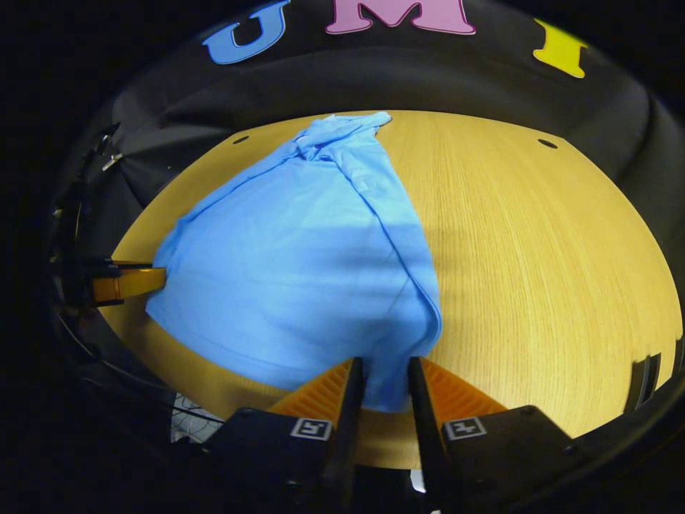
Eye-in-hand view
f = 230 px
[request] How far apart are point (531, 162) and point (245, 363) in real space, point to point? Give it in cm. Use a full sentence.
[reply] distance from point (531, 162) to point (245, 363) is roughly 48.7 cm
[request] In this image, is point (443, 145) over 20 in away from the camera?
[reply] no
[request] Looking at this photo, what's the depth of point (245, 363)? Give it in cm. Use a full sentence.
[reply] The distance between the lens and point (245, 363) is 15.3 cm.
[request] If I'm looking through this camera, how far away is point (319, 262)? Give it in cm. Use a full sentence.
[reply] Relative to the camera, point (319, 262) sits at a depth of 19.9 cm.
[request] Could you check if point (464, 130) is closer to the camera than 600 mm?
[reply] yes
